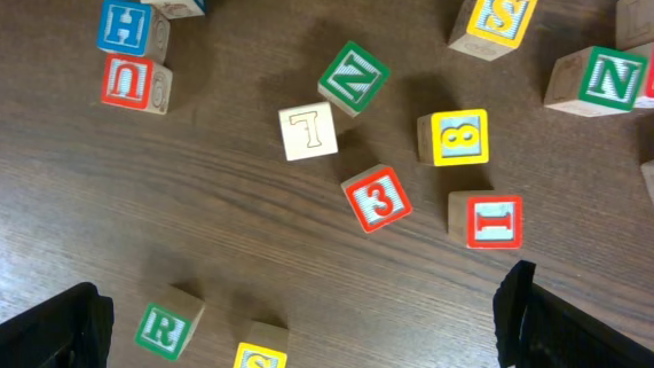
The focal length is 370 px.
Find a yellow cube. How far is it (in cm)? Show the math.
Location: (451, 131)
Opposite edges: (418, 141), (487, 135)
Span in the image = √((487 - 418)² + (141 - 135)²) = 69 px
True span ≈ 3.8 cm
Distance = focal length × true span / span in the image = 370 × 3.8 / 69 = 20.4 cm
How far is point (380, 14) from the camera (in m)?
0.236
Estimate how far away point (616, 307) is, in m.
0.235
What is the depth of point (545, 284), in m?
0.238
